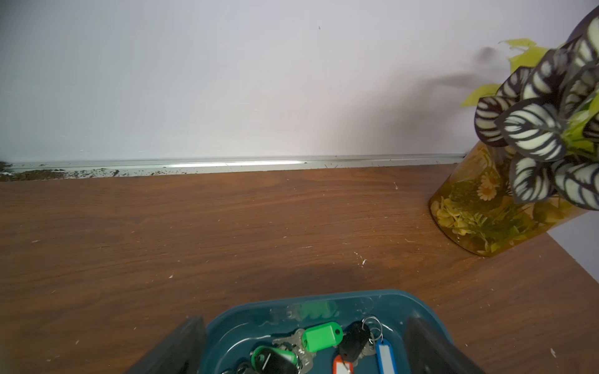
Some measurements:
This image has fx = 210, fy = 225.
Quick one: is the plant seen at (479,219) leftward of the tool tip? No
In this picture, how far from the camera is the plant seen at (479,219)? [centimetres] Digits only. 34
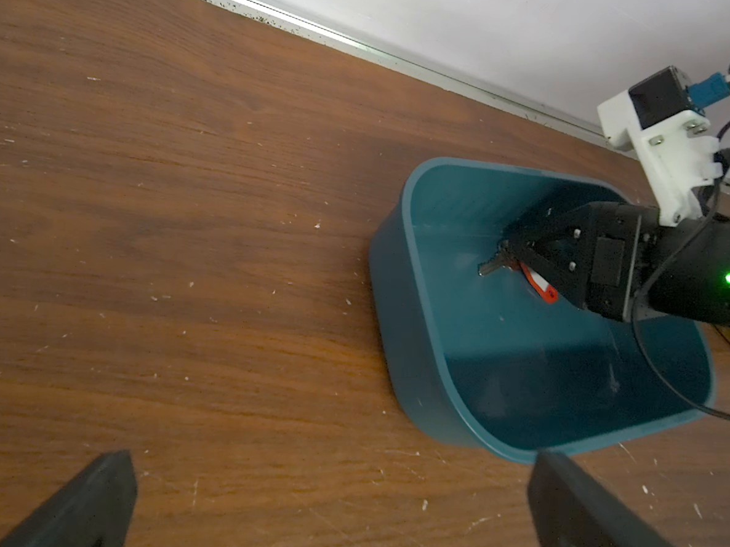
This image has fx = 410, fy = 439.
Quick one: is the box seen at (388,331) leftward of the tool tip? No
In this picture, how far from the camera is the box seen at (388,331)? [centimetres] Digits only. 25
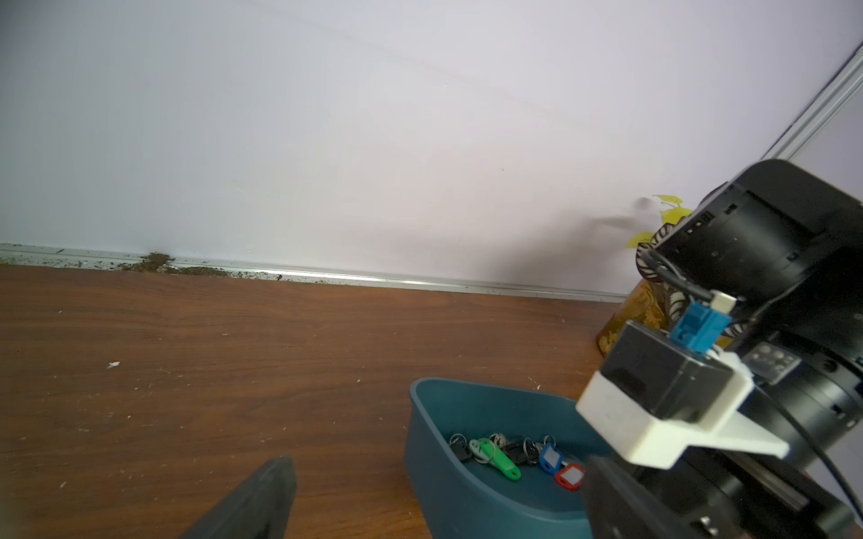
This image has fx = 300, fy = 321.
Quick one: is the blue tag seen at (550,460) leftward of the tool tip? No
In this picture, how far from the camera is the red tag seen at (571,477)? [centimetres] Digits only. 30
